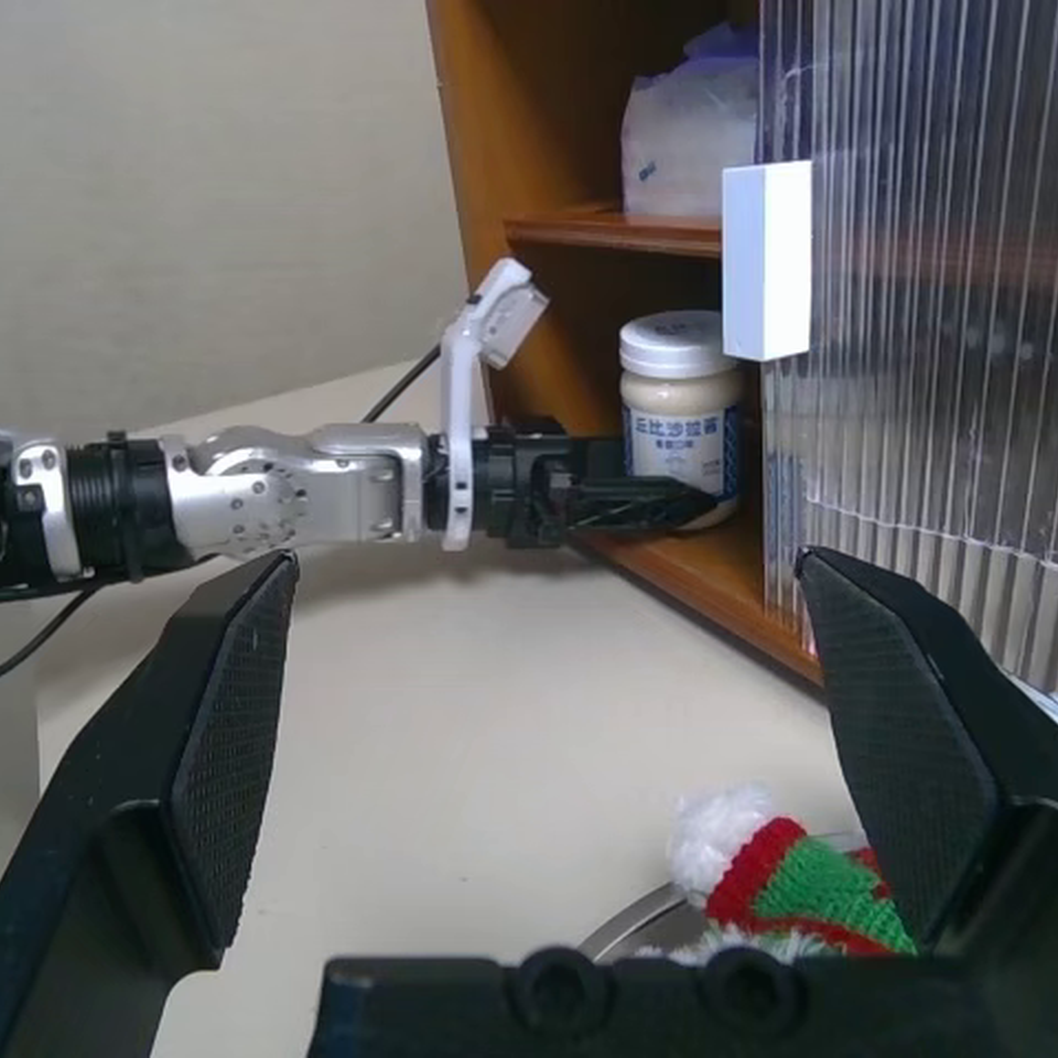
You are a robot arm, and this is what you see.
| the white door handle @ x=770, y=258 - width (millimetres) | 27 |
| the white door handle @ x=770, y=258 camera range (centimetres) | 26.0 |
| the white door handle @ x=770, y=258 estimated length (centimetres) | 5.7 |
